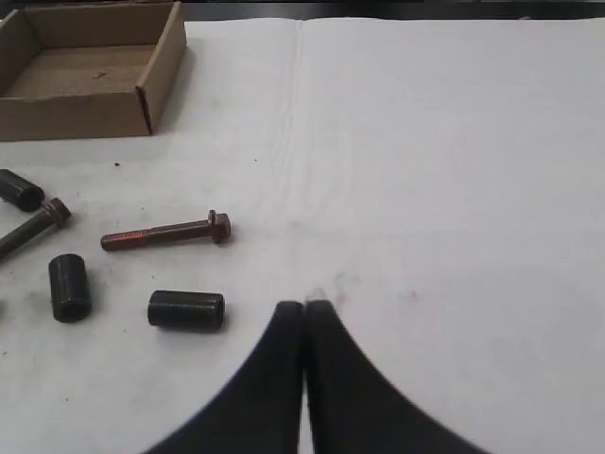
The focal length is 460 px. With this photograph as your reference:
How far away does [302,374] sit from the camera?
0.104 metres

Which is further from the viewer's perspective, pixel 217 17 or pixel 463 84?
pixel 217 17

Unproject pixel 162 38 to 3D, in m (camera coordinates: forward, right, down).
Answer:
(0.388, -0.117, -0.140)

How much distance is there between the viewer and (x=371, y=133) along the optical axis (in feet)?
1.190

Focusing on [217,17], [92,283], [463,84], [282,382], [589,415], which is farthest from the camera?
[217,17]

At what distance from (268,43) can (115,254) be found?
0.272m

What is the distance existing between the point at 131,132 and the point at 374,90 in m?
0.204

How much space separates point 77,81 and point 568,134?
408mm

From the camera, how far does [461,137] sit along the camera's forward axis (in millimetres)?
362

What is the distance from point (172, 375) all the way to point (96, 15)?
368 mm

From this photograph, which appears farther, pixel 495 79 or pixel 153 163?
pixel 495 79

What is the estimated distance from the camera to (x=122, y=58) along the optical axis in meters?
0.432

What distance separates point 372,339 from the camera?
0.797ft

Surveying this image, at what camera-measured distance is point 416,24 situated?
1.608 ft

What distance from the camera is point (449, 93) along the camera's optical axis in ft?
1.327

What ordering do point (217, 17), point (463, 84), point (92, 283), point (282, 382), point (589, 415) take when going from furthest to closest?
point (217, 17) → point (463, 84) → point (92, 283) → point (589, 415) → point (282, 382)

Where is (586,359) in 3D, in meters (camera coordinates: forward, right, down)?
(0.239, 0.145, 0.078)

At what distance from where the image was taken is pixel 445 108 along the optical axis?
389mm

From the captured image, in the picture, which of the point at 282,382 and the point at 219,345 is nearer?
the point at 282,382

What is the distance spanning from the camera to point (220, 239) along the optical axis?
275 mm

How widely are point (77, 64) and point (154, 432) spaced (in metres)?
0.343

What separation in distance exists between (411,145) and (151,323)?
8.88 inches

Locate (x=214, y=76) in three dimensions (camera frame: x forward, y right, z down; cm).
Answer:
(41.4, -7.9, -11.6)
